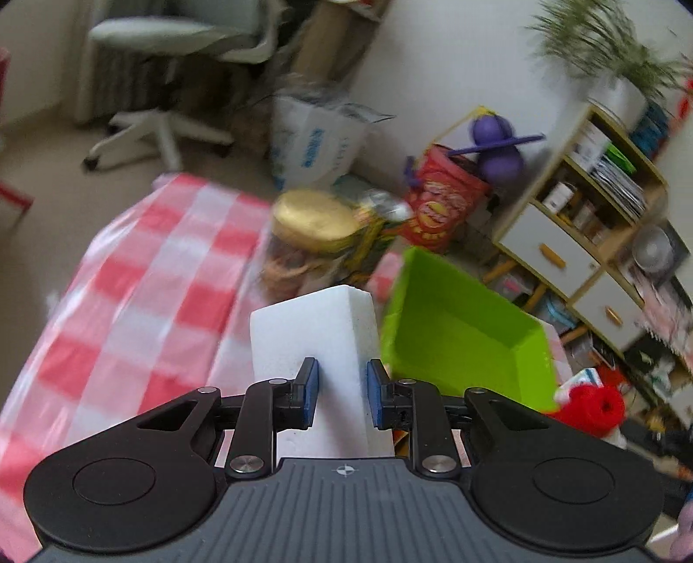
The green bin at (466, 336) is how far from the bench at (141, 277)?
42.3 centimeters.

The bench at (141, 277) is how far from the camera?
30.0 centimeters.

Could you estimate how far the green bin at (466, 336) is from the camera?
43.9 centimeters.

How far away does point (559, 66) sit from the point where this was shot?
79.2 centimeters.

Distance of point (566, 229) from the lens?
90.1 centimeters.

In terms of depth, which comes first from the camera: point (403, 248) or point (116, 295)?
Point (116, 295).

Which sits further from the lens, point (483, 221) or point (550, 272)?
Point (483, 221).

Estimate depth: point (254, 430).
7.1 centimeters.

